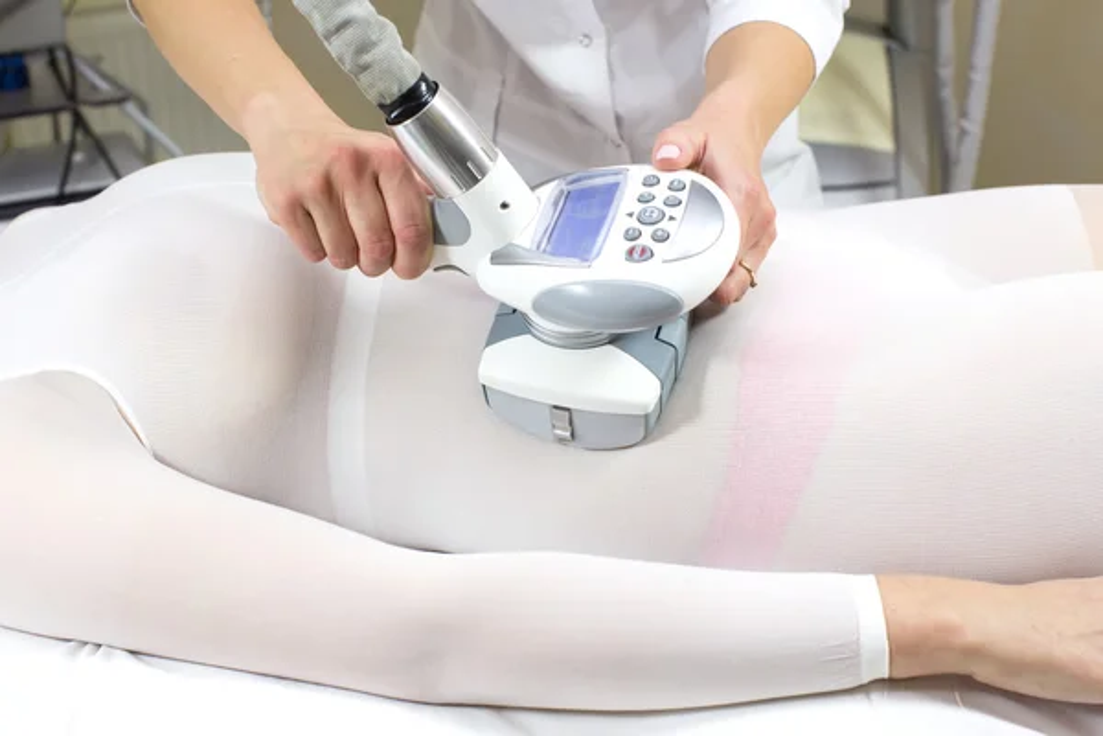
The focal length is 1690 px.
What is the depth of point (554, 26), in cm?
135.2
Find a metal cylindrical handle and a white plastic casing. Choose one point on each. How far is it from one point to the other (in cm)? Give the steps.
Metal cylindrical handle: pixel (447, 146), depth ≈ 94.9 cm
White plastic casing: pixel (613, 264), depth ≈ 98.6 cm
Gap across the image ≈ 11.4 cm
Depth gap = 98.6 - 94.9 = 3.7 cm
Straight-line distance = √(gap across the image² + depth gap²) = √(11.4² + 3.7²) = 12.0 cm
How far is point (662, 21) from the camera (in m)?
1.393
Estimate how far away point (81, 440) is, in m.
1.023
